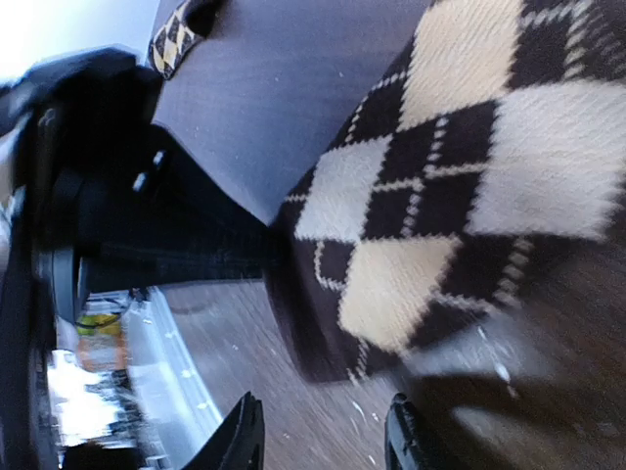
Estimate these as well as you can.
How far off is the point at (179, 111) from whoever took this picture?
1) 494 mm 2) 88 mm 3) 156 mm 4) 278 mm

4

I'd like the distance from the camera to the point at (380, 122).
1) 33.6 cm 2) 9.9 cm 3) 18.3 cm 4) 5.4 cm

2

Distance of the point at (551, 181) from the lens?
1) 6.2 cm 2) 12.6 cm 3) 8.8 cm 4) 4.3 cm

1

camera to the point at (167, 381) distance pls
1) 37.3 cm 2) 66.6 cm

1

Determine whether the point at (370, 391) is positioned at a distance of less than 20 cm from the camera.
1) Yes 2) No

1

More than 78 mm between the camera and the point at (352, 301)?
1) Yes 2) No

1

